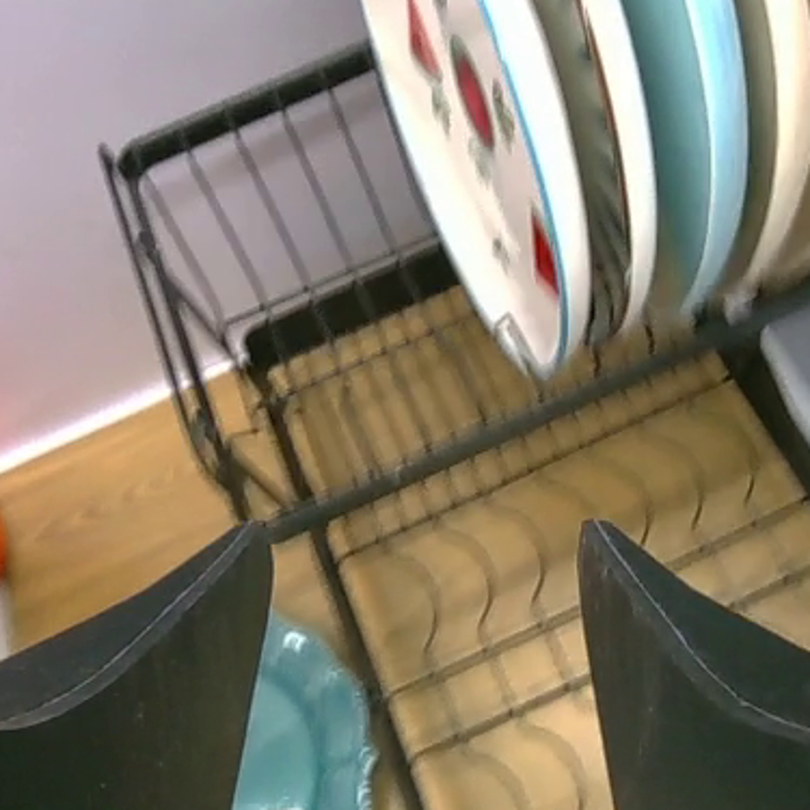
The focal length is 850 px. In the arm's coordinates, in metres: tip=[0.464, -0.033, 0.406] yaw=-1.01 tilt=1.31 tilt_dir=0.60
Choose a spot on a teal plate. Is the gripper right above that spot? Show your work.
Teal plate: at (303, 802)
Going straight down, the gripper lands at: (545, 735)
Gap right in the picture ≈ -0.143 m
Gap up in the picture ≈ -0.033 m
Picture right, in the arm's axes = (cos(yaw), sin(yaw)) = (cos(-1.01), sin(-1.01)) = (0.532, -0.847)
Picture up, in the arm's axes = (-sin(yaw), cos(yaw)) = (0.847, 0.532)
Move = gap right × picture right + gap up × picture up = -0.143 × (0.532, -0.847) + (-0.033) × (0.847, 0.532) = (-0.104, 0.104) m
Goal = tip + move = (0.464, -0.033) + (-0.104, 0.104) = (0.360, 0.071) m
Distance to move = √((-0.104)² + 0.104²) = 0.147 m
Lined up (within 0.02 m)? 0.147 ≥ 0.02, so no
